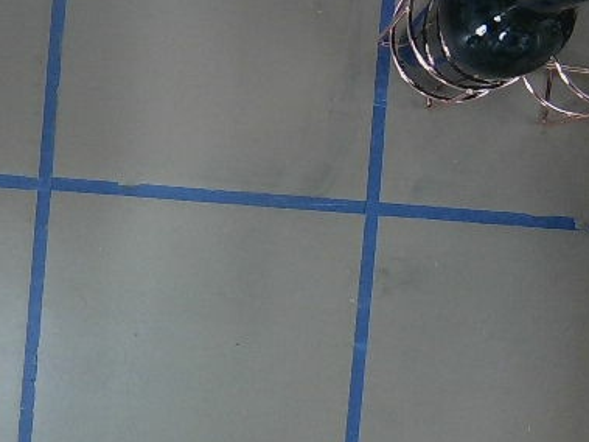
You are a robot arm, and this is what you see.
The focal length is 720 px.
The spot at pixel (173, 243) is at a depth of 532 mm.
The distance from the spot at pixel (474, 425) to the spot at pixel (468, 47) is 301 mm.
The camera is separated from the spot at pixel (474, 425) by 545 mm.
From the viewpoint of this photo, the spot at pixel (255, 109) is 529 mm away.
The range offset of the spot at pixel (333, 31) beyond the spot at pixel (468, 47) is 154 mm.
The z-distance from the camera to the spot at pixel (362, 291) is 538 mm.
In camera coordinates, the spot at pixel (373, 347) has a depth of 540 mm.
